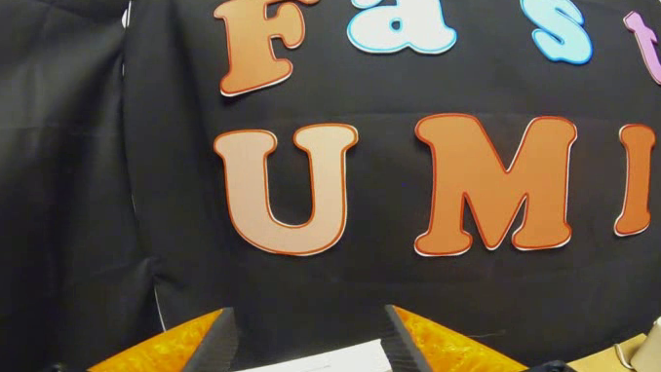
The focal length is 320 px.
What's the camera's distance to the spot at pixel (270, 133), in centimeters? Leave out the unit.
66.3
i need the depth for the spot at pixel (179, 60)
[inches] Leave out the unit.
28.3
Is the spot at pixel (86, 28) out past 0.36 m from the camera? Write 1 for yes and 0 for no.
1
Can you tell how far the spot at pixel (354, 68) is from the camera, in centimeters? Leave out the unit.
61.5
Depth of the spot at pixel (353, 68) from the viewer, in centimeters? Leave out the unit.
61.6
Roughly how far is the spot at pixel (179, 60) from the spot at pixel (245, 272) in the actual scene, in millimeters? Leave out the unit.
662
